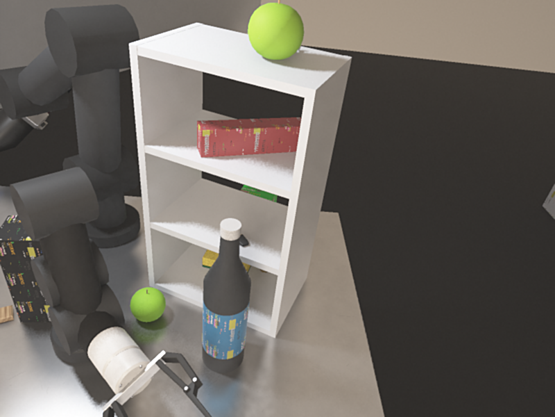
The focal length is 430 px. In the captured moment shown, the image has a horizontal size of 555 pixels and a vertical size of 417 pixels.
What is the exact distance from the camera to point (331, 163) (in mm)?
2752

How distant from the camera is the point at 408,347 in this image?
1.63 m

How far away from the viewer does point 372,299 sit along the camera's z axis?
181.3 cm

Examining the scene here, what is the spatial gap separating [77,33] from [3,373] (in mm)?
570

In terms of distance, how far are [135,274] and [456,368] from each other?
1.24m

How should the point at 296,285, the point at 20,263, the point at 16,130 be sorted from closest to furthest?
the point at 20,263
the point at 296,285
the point at 16,130

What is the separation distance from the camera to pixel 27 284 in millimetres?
750

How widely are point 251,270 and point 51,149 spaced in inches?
80.81

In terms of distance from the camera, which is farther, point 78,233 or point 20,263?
point 20,263

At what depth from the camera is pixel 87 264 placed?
0.64 metres

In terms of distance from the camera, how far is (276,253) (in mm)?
776

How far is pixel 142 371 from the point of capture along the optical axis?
1.970ft

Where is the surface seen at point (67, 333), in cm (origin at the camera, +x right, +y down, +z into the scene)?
(-31.2, 18.5, 64.3)

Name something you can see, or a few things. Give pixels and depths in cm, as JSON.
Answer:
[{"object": "bottle", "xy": [225, 304], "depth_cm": 66.1}, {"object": "box", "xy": [248, 136], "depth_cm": 70.8}]

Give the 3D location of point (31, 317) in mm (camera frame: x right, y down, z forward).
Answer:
(-454, 202, 797)

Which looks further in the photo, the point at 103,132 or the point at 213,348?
the point at 103,132

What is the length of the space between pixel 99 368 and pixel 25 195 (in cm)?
25.9

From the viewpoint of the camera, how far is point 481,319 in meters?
1.79
